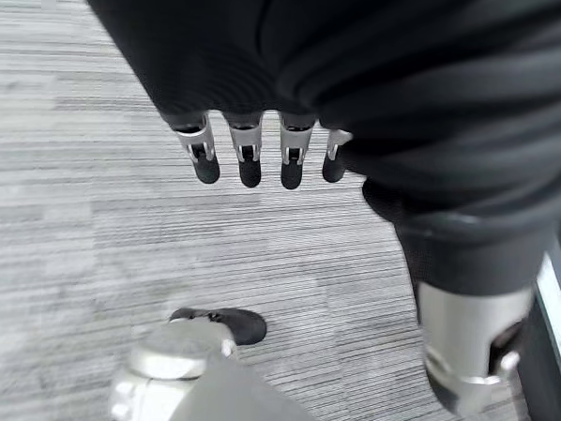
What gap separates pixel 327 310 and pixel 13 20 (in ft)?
3.15

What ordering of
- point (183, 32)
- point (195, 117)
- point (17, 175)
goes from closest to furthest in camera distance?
1. point (183, 32)
2. point (195, 117)
3. point (17, 175)

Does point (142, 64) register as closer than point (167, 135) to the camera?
Yes

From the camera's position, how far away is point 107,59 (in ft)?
2.30

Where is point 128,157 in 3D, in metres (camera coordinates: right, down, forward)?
(-0.324, -0.113, 0.643)

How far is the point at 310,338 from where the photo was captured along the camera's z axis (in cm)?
61.7

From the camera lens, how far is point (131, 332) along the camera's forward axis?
54.4 centimetres

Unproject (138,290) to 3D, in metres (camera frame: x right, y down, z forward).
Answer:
(-0.272, 0.154, 0.568)

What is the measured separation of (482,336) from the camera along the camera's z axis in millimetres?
65

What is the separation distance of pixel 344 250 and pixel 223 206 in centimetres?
30.3

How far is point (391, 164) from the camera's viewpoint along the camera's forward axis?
0.197 feet

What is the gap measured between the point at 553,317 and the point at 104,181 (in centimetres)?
98.3

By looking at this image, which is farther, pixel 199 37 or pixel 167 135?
pixel 167 135

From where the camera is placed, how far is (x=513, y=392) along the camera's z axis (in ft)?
2.25

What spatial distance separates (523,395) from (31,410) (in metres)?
1.04

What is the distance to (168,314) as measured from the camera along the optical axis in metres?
0.57

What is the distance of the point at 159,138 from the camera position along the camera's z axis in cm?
67.1

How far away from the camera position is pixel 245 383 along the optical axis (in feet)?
0.64

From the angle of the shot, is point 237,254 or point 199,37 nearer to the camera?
point 199,37

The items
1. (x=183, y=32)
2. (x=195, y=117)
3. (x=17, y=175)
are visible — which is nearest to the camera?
(x=183, y=32)

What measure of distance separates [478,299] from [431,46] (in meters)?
0.05

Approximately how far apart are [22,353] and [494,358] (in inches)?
27.02

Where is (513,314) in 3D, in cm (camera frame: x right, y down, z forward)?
(5.3, 2.4, 6.4)
